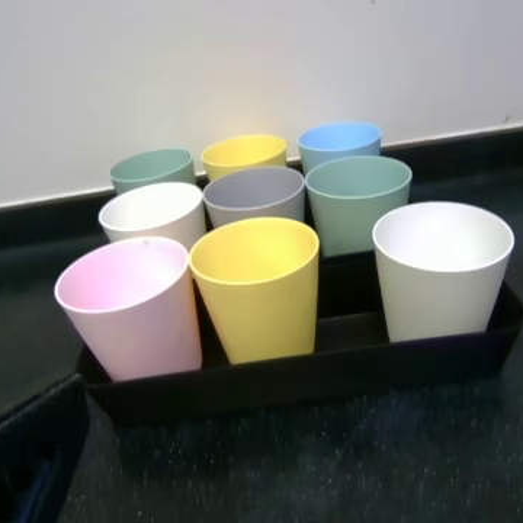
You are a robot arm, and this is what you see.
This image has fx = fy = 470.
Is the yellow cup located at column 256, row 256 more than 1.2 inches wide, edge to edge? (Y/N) Y.
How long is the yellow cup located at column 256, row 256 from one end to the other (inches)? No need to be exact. 4
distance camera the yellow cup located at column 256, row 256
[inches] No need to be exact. 13
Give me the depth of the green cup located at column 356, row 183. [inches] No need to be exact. 16
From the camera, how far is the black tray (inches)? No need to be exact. 11
